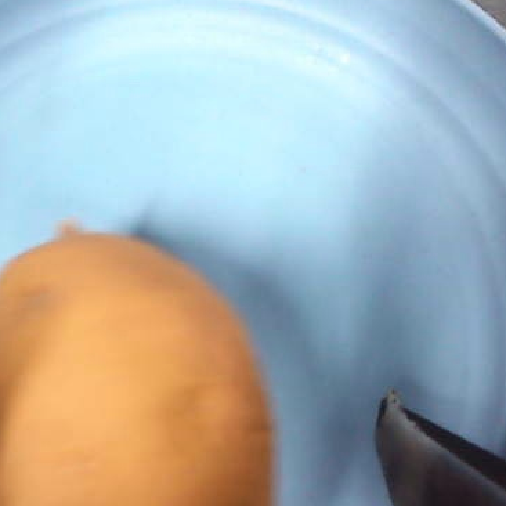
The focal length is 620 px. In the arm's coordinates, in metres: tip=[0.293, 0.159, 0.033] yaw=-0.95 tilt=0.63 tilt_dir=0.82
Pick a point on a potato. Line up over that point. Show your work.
Potato: at (116, 422)
Spot straight below the gripper: (161, 415)
Gap right in the picture ≈ -0.002 m
Gap up in the picture ≈ -0.003 m
Picture right, in the arm's axes = (cos(yaw), sin(yaw)) = (cos(-0.95), sin(-0.95)) = (0.582, -0.813)
Picture up, in the arm's axes = (-sin(yaw), cos(yaw)) = (0.813, 0.582)
Move = gap right × picture right + gap up × picture up = -0.002 × (0.582, -0.813) + (-0.003) × (0.813, 0.582) = (-0.004, 0.000) m
Target = tip + move = (0.293, 0.159) + (-0.004, 0.000) = (0.289, 0.159) m
Length of the move = √((-0.004)² + 0.000²) = 0.004 m
Lined up before moving (within 0.02 m)? 0.004 < 0.02, so yes
